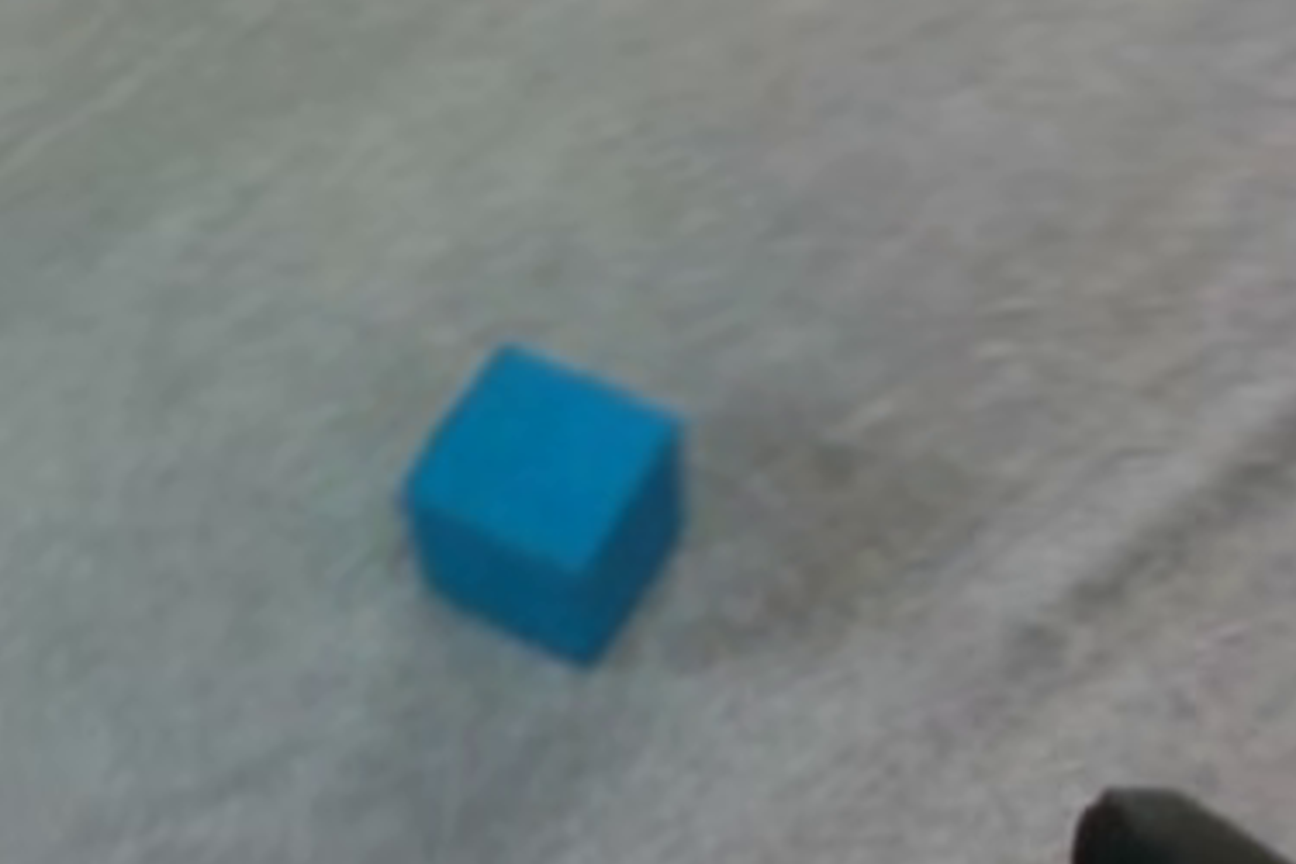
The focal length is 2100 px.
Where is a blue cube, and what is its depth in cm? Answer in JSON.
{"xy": [544, 502], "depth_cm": 34.6}
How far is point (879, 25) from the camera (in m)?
0.425
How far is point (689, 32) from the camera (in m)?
0.433
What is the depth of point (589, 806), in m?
0.355
